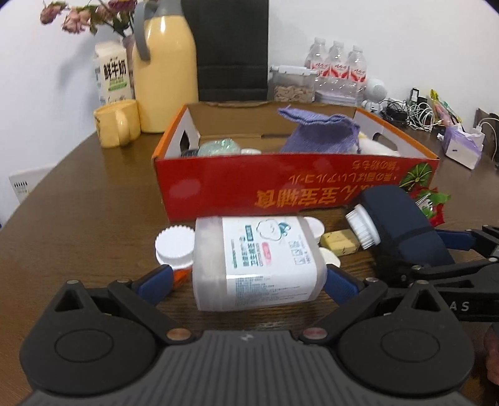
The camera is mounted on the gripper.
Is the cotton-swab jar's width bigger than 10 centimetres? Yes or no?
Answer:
No.
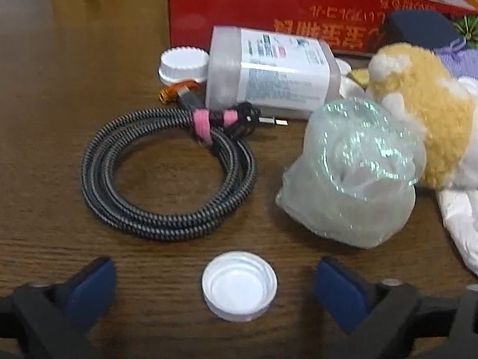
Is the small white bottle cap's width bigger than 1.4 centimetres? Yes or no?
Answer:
Yes.
